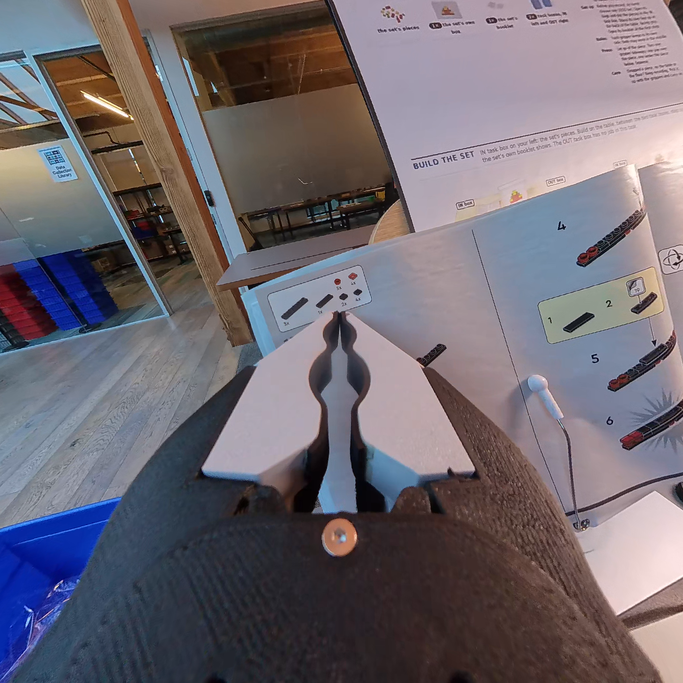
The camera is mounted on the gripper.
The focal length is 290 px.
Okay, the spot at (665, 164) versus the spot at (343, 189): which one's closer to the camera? the spot at (665, 164)
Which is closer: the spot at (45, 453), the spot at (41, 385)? the spot at (45, 453)
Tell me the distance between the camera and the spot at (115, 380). about 2.30 m
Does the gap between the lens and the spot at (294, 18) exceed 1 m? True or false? true
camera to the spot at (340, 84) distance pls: about 2.84 m
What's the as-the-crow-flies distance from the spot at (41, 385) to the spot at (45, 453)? about 1.20 m
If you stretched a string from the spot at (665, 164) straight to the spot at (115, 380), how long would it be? about 2.96 m
